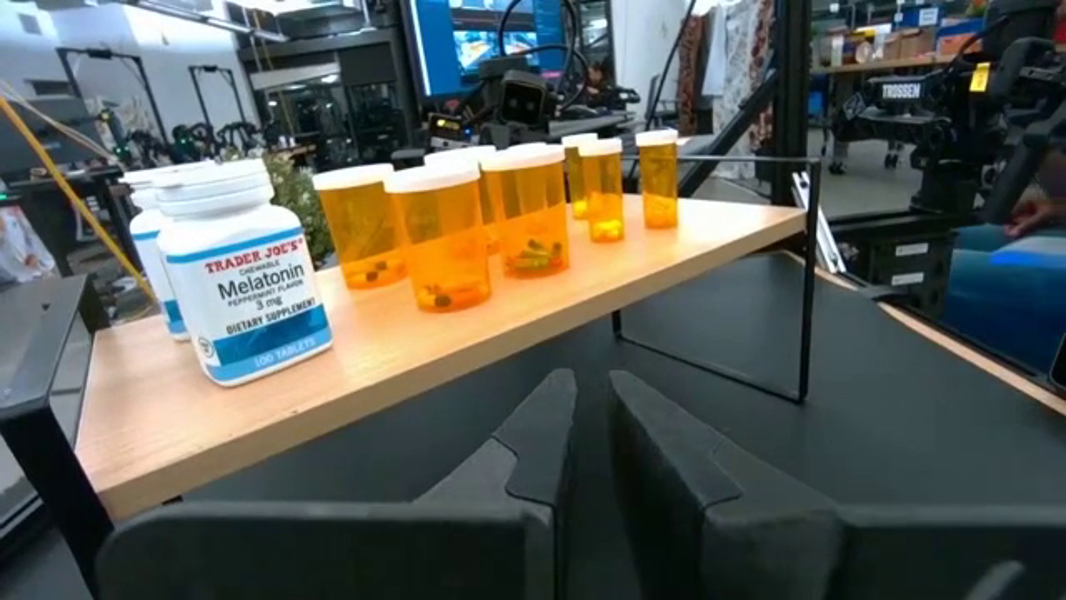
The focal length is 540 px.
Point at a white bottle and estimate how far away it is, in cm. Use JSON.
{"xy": [230, 240], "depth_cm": 19.5}
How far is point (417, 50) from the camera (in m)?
1.336
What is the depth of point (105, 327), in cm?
30.0
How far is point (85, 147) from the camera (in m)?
3.868
